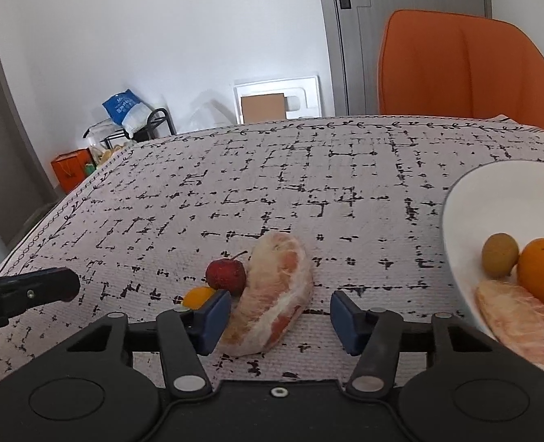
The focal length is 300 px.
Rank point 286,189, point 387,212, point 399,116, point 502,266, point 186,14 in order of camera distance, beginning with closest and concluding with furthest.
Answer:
1. point 502,266
2. point 387,212
3. point 286,189
4. point 399,116
5. point 186,14

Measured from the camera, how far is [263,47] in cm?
142.6

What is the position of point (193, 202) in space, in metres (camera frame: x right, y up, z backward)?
(-0.075, 0.017, -0.283)

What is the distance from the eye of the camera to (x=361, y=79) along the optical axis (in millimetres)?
1411

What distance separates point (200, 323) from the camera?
9.4 centimetres

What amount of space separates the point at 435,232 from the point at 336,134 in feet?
0.644

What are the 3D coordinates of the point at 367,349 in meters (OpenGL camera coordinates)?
(0.024, -0.033, -0.070)

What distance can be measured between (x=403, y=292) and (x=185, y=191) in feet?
0.756

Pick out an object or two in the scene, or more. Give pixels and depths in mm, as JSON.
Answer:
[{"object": "white bowl", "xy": [474, 199], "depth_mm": 171}, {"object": "kiwi", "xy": [500, 254], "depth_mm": 138}, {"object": "red fruit", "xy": [226, 274], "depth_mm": 179}, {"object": "orange chair", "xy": [470, 69], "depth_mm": 510}]

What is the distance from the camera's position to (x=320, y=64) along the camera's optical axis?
1425 mm

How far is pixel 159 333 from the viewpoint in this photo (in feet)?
0.259

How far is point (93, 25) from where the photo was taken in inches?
55.89

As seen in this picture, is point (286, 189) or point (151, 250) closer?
point (151, 250)

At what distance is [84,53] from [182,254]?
84.73 inches

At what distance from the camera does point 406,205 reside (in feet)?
0.727

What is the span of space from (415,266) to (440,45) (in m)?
0.573

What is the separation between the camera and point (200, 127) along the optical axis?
1545 millimetres

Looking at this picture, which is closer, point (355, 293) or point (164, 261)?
point (355, 293)
